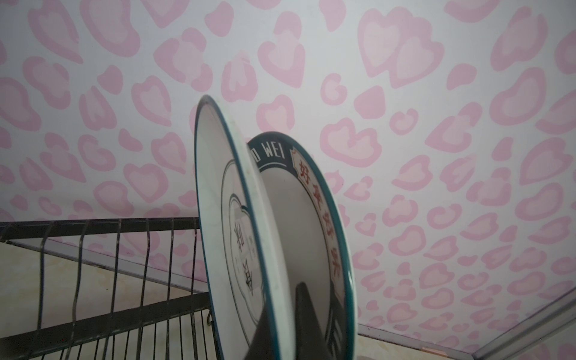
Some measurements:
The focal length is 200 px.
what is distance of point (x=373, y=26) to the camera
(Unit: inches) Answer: 10.1 in
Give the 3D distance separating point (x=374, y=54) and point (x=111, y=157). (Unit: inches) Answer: 17.0 in
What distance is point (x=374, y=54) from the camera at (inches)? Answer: 10.6 in
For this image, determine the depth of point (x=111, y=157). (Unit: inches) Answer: 13.2 in
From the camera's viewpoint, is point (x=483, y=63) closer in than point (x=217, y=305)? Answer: no
